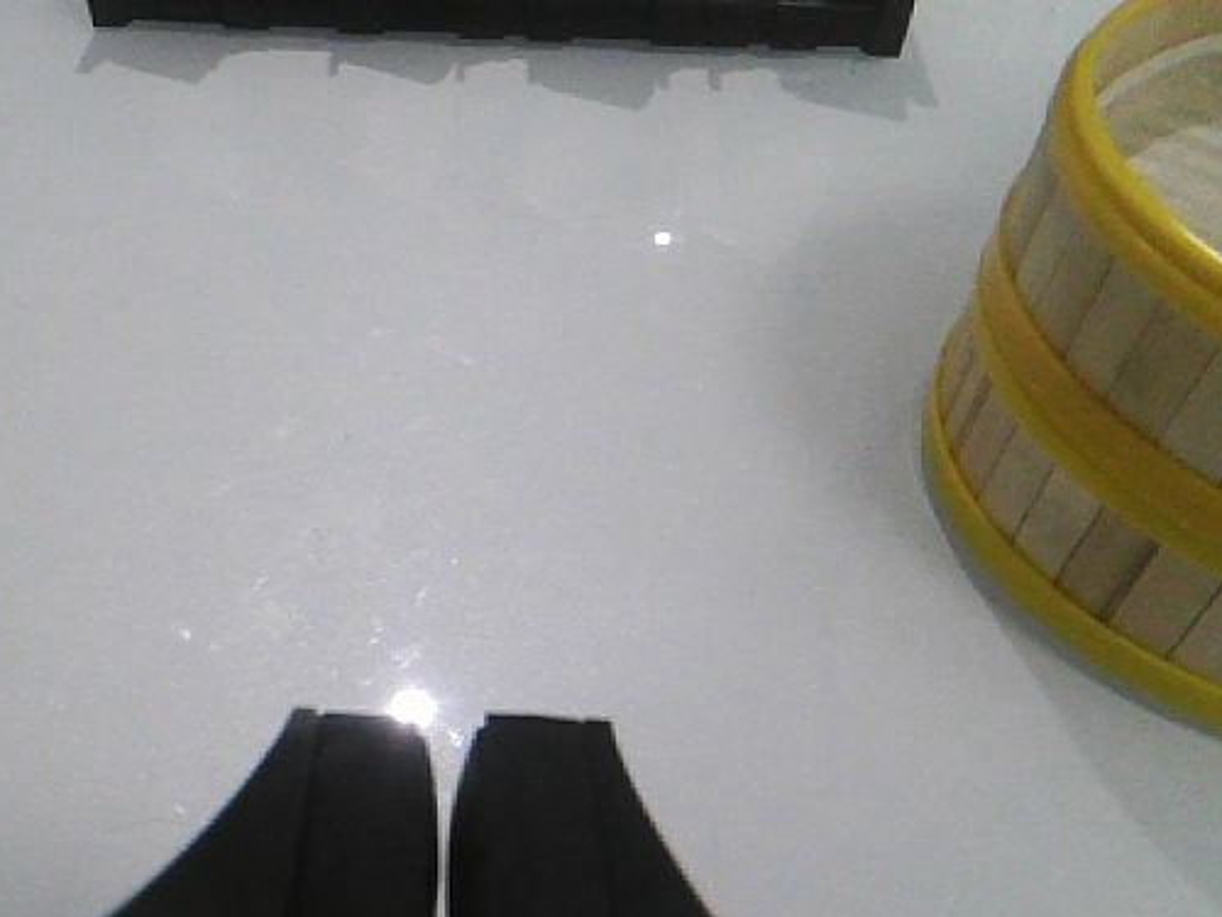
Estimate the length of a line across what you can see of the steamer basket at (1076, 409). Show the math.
True size ~ 17.2 cm
Opposite edges: (1076, 52), (1076, 644)
Size in the image = 644 - 52 = 592 px
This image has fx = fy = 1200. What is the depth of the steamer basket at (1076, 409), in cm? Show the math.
Distance = focal length * true size / size in the image = 1200 * 17.2 / 592 = 34.9 cm
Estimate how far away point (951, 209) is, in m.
0.511
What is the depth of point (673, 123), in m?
0.553
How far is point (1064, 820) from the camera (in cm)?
33.1
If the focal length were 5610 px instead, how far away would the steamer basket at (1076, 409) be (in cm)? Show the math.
Distance = focal length * true size / size in the image = 5610 * 17.2 / 592 = 163.0 cm
